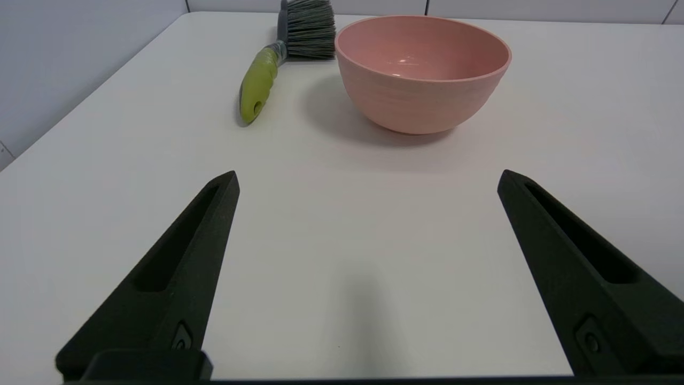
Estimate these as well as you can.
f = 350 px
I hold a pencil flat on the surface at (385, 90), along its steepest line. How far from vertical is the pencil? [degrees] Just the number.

12

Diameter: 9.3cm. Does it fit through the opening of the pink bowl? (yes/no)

yes

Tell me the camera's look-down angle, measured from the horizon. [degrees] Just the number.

43

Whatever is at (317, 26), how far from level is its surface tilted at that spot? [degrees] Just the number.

25

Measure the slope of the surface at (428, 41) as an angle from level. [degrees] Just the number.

74

